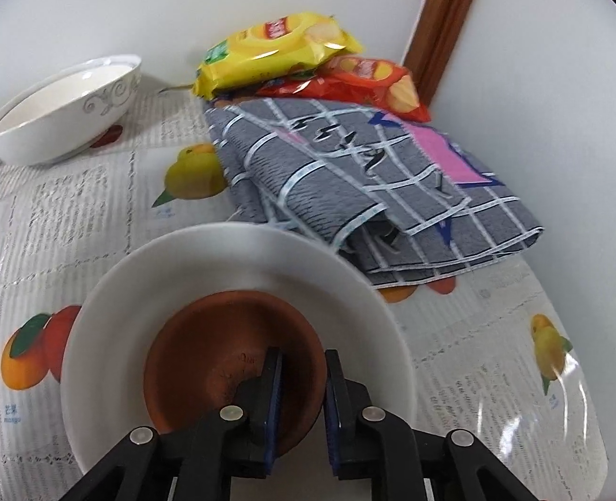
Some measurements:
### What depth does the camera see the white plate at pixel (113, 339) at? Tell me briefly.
The white plate at pixel (113, 339) sits 86 mm from the camera.

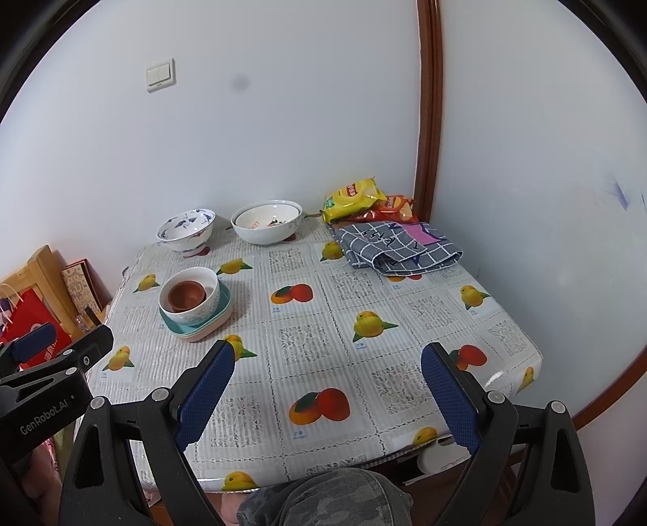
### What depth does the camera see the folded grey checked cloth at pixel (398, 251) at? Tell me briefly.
The folded grey checked cloth at pixel (398, 251) sits 560 mm from the camera.

